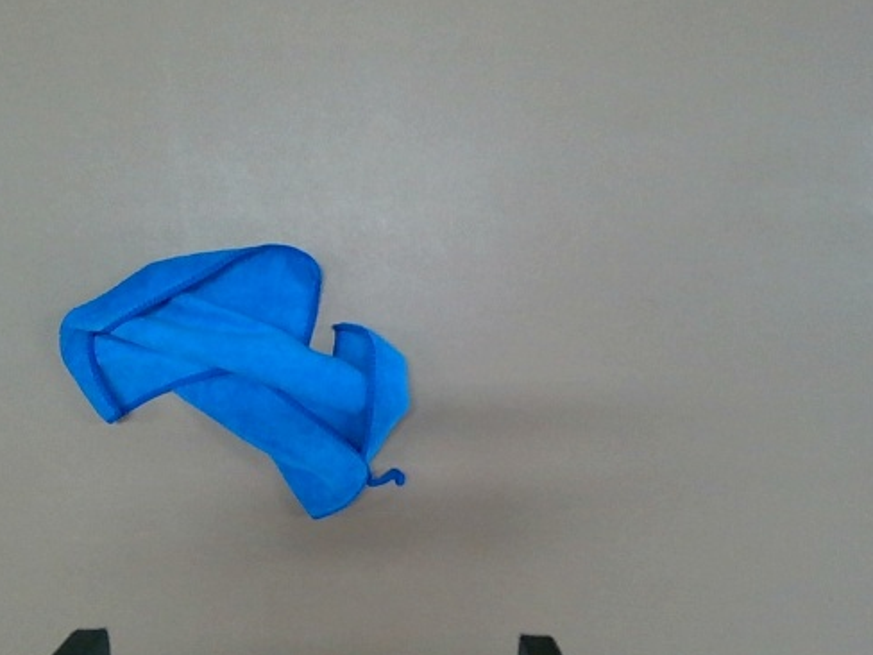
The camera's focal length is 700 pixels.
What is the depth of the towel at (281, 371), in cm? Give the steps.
Physical size ≈ 23.9 cm
Edges: (110, 292), (394, 424)
Size in pixels = √((394 − 110)² + (424 − 292)²) = 313 px
Depth = focal length × physical size / size in pixels = 700 × 23.9 / 313 = 53.5 cm
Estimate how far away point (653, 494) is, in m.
0.566
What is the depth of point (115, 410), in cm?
54.0
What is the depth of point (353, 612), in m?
0.577
